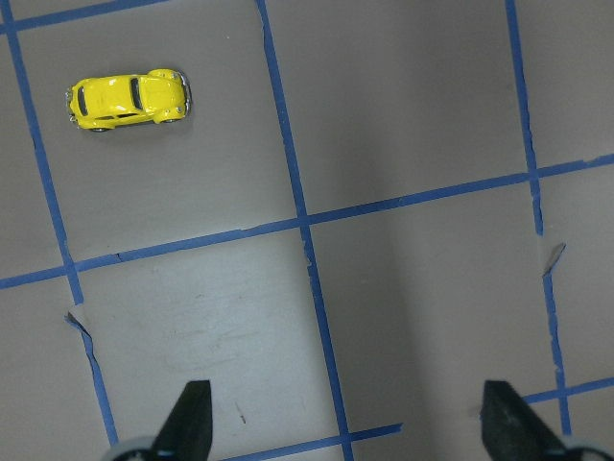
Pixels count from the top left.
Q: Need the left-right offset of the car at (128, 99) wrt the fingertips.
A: 18.0 cm left
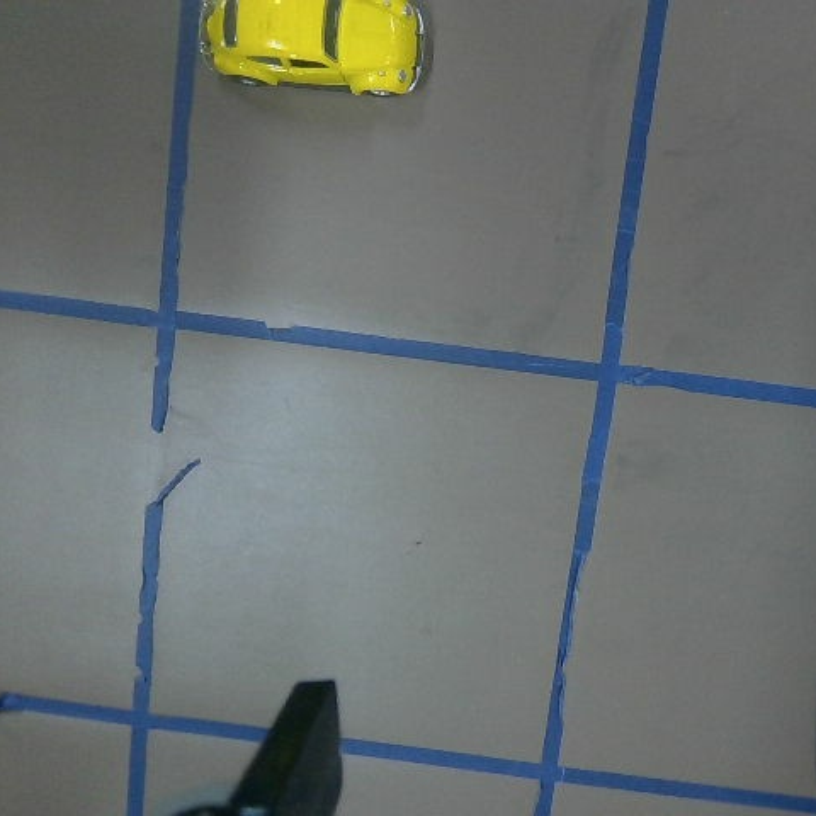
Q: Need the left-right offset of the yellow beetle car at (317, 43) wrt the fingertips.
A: 11.0 cm left
